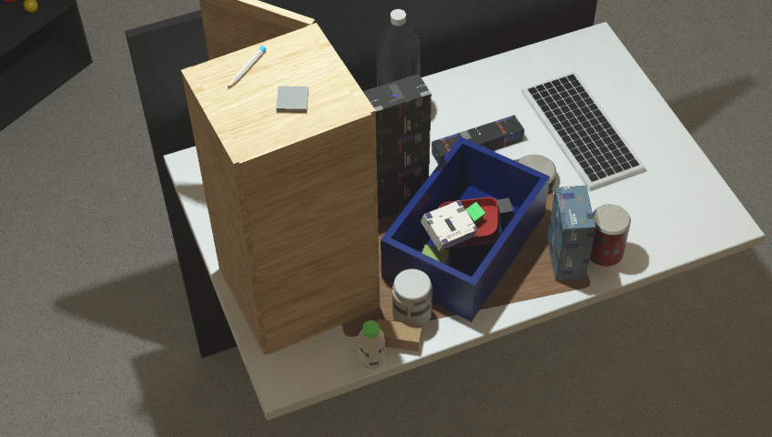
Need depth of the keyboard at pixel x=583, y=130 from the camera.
About 2.68 m.
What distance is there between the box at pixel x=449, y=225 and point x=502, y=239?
About 0.10 m.
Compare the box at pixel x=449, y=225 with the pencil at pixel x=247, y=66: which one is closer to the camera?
The pencil.
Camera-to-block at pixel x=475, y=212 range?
About 2.47 m.
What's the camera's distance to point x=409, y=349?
About 2.37 m.
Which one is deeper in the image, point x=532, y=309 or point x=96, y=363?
Point x=96, y=363.
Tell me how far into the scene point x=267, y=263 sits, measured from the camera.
About 2.16 m.
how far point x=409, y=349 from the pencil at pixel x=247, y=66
About 0.64 m.
